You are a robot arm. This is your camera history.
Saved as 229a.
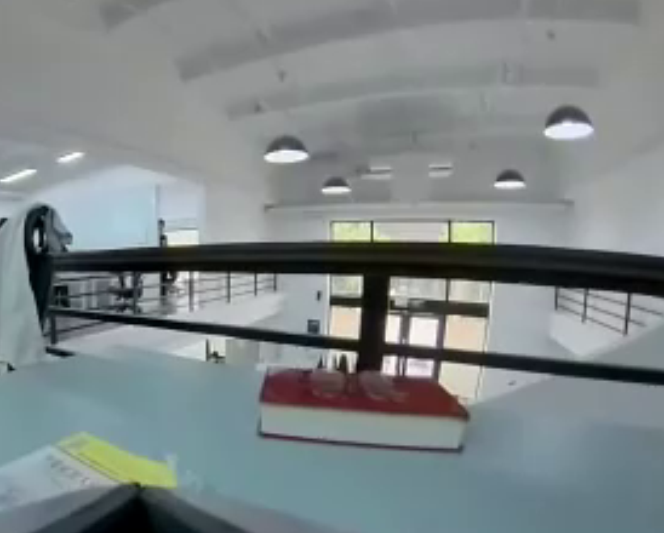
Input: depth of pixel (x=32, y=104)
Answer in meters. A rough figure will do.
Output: 2.6m
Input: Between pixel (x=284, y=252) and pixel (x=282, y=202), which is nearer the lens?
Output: pixel (x=284, y=252)
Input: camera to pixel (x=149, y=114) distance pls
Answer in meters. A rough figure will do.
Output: 4.1m
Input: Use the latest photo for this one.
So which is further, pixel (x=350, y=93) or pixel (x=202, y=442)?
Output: pixel (x=350, y=93)
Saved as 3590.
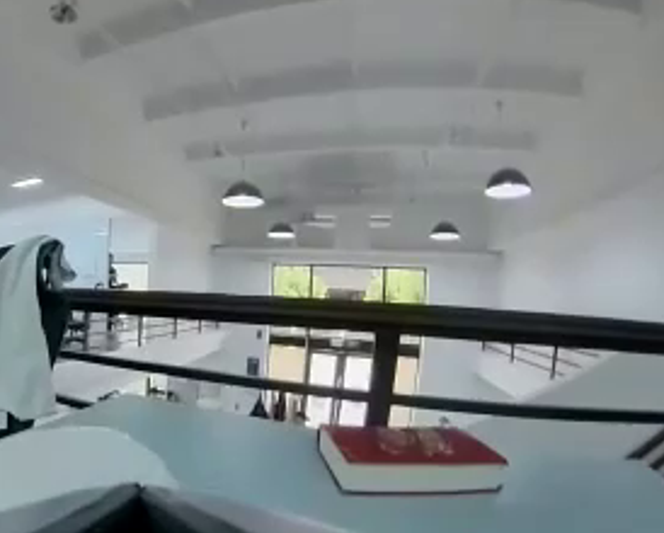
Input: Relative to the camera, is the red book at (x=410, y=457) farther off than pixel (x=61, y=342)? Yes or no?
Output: no
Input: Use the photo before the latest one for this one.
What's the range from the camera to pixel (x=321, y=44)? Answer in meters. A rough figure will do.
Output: 4.2m
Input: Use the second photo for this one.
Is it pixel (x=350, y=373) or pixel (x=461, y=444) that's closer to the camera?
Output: pixel (x=461, y=444)
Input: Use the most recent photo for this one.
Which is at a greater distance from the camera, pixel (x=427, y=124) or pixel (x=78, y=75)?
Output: pixel (x=427, y=124)
